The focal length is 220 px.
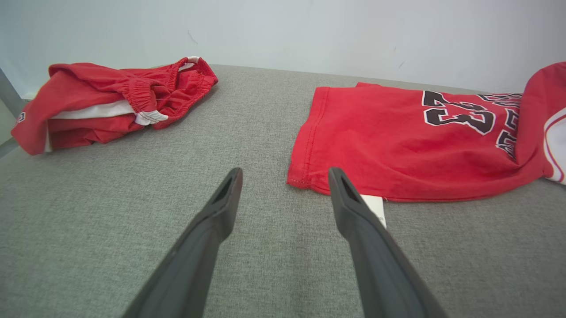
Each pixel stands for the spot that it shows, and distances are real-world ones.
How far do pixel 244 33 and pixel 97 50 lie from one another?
423mm

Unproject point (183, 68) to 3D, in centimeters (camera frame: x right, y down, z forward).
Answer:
(-15.0, -13.1, 33.2)

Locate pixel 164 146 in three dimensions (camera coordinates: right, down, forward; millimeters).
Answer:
(-115, -6, 215)

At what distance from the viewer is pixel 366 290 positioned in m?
0.062

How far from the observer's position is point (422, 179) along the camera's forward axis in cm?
18.6

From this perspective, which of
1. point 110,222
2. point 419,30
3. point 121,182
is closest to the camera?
point 110,222

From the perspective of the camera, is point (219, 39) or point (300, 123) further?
point (219, 39)

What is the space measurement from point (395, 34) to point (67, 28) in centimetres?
87.2

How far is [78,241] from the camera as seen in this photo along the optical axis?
15.1 cm

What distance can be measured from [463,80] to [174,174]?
2.491 feet

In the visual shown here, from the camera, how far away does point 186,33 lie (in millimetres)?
555

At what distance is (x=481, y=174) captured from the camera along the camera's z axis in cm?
19.4

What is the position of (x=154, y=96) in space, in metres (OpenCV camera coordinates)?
(-0.129, -0.058, 0.219)

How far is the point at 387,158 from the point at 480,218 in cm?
8.9

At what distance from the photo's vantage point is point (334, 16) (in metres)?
0.517

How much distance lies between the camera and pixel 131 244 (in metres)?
0.153

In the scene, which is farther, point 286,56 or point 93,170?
point 286,56

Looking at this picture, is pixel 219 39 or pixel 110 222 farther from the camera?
pixel 219 39

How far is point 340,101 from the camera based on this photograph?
0.839ft

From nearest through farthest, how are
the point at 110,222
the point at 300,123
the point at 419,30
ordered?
the point at 110,222 → the point at 300,123 → the point at 419,30

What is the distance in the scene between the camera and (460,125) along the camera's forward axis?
0.765 ft

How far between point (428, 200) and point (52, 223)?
0.986 ft

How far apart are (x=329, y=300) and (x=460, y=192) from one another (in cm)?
14.3
